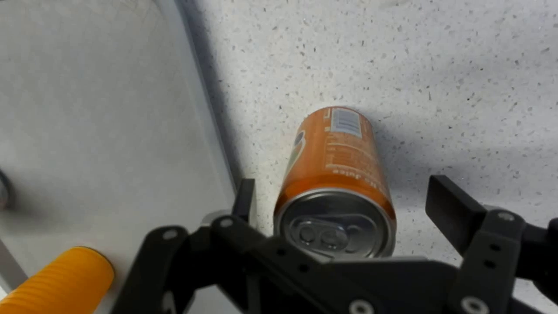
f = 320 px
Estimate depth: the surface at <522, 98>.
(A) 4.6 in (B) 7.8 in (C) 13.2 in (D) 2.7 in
(B)

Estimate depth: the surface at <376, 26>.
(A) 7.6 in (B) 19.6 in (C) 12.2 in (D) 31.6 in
(A)

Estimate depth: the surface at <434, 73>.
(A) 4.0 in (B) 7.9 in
(B)

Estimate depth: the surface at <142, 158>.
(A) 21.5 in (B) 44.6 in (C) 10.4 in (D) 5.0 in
(C)

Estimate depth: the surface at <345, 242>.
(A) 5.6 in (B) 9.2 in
(A)

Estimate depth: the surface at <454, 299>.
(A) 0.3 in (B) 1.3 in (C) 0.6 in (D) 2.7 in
(D)

